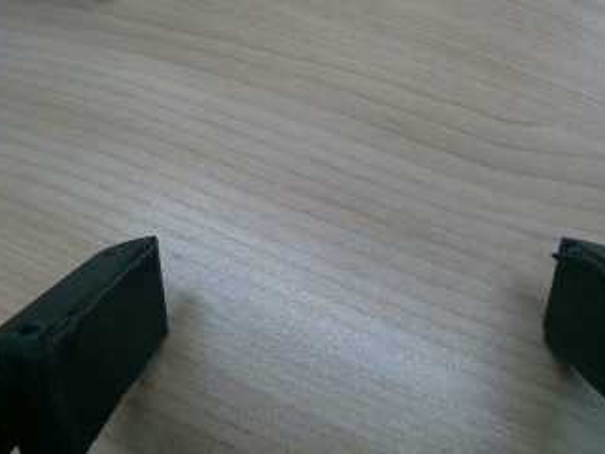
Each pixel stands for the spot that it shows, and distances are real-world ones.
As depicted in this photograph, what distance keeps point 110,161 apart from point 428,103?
0.097 meters

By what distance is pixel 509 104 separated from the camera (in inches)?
4.93

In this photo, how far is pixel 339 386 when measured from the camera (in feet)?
0.300

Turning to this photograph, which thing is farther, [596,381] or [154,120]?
[154,120]

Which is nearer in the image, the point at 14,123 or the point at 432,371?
the point at 432,371

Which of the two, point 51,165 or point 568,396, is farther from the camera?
point 51,165

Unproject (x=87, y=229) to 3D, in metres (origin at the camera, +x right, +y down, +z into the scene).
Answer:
(-0.057, 0.001, 0.112)

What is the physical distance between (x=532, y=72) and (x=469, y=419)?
109mm

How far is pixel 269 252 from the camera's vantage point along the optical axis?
0.107 meters

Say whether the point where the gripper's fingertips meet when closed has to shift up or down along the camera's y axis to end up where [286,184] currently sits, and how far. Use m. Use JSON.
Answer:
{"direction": "up", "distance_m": 0.018}

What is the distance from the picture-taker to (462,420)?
8.7 centimetres

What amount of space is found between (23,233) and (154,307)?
0.185 ft

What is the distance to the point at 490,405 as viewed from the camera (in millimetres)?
88

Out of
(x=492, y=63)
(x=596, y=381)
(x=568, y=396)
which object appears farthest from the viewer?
(x=492, y=63)

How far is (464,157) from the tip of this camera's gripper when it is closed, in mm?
43

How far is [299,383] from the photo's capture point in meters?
0.092

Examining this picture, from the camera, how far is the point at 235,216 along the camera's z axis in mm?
112

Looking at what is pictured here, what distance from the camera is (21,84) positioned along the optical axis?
137mm

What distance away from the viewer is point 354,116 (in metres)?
0.126

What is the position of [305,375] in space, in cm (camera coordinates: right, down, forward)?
(0.1, 3.4, 9.3)

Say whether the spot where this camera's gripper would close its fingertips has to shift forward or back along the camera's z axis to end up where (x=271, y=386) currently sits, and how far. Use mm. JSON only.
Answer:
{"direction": "back", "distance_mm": 20}

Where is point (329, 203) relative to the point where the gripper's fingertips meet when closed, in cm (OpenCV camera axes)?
(-0.5, -1.3, 0.1)

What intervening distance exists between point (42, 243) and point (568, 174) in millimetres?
145

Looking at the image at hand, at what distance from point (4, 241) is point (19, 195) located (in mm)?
14

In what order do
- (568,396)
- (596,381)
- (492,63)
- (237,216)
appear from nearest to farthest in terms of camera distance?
1. (596,381)
2. (568,396)
3. (237,216)
4. (492,63)

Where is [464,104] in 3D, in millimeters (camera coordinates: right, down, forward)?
(50, -38, 126)

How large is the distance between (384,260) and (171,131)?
0.245 feet
